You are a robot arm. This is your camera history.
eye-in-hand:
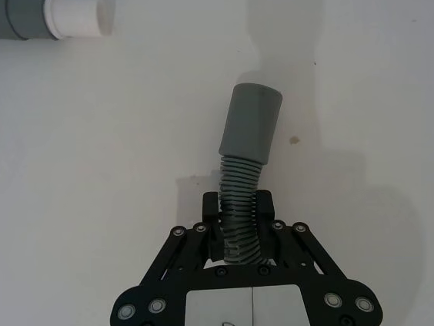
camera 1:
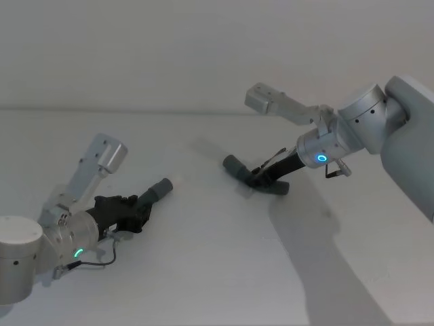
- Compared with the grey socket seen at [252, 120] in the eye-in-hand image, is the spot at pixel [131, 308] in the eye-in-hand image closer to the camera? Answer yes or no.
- Yes
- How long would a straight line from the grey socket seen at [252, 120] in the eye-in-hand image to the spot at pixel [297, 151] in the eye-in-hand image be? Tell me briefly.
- ~33 mm
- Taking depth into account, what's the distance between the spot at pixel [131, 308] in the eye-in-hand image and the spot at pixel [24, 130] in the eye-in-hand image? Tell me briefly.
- About 149 mm.
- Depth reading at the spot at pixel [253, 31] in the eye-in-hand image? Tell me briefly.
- Depth: 194 mm.
